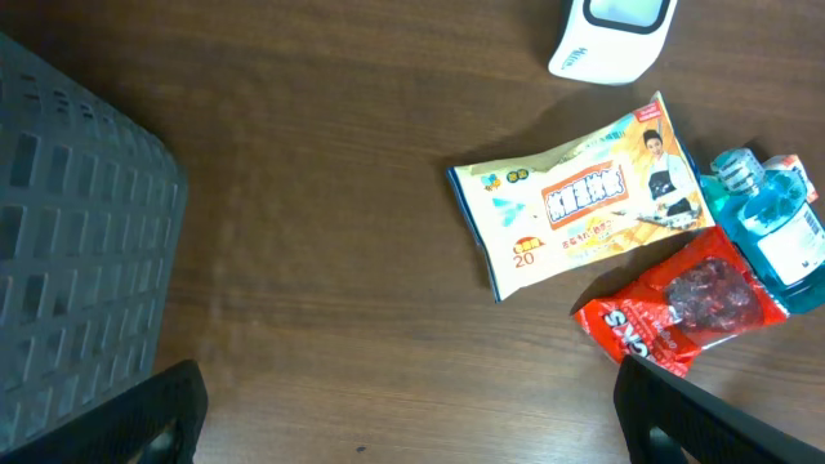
Input: Pushing it away from the image centre, which direction does the glossy snack packet at (698,300) go: left or right?
a. right b. left
Output: a
Input: Is the horizontal gap from the grey perforated basket at (93,181) to the left edge bigger than half the image width?
a. no b. yes
Output: a
Input: Assuming x increases rightward, does the grey perforated basket at (93,181) have a smaller x-coordinate than the image's centre pixel?
a. no b. yes
Output: b
